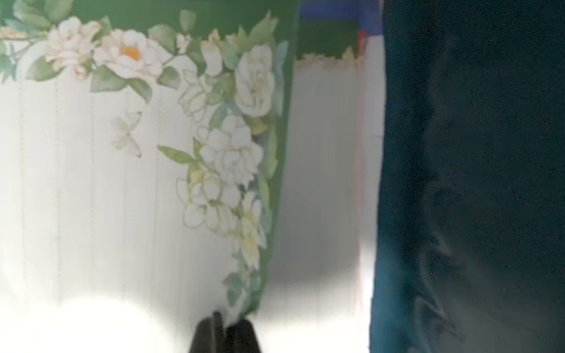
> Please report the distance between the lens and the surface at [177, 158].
95 millimetres
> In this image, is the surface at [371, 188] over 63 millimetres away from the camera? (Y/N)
Y
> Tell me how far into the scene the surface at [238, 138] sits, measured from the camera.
97 millimetres
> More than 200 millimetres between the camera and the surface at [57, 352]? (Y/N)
N
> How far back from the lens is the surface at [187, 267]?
102 millimetres
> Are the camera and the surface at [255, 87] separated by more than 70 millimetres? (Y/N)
Y
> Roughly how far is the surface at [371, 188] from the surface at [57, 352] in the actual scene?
95 millimetres
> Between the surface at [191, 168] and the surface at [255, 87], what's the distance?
25 millimetres
